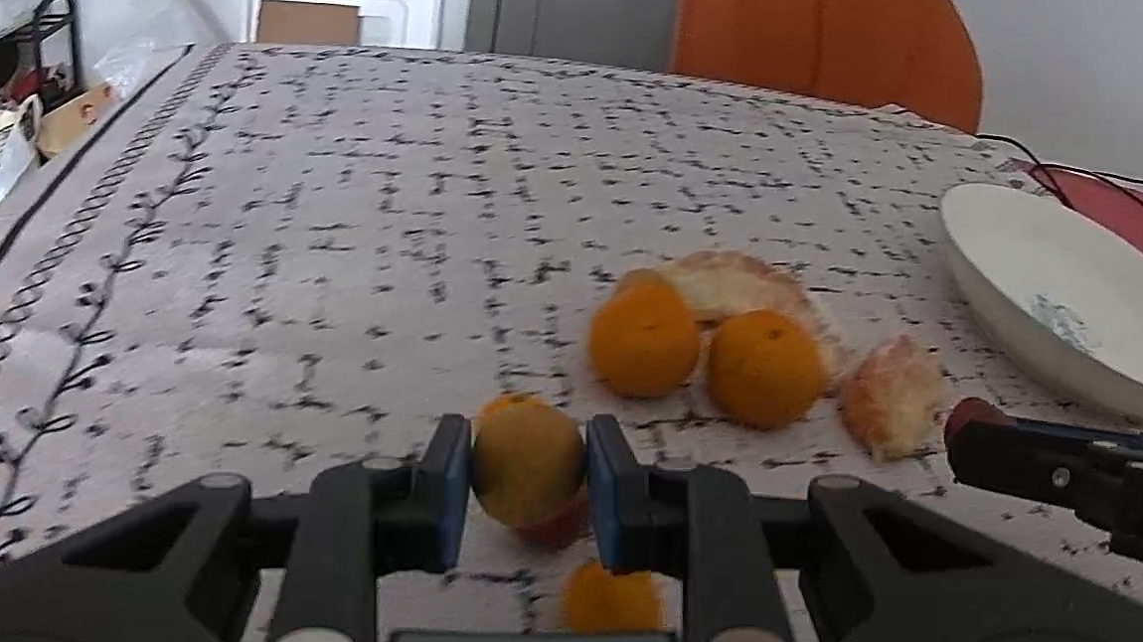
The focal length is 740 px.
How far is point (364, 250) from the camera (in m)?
0.296
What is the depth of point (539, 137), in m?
0.426
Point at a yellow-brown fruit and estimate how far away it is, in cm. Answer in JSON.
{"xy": [763, 367], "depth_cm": 23.8}
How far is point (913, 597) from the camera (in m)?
0.063
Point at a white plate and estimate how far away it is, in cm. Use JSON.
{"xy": [1083, 308], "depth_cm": 35.4}
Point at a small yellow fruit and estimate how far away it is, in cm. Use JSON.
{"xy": [526, 443], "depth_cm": 13.5}
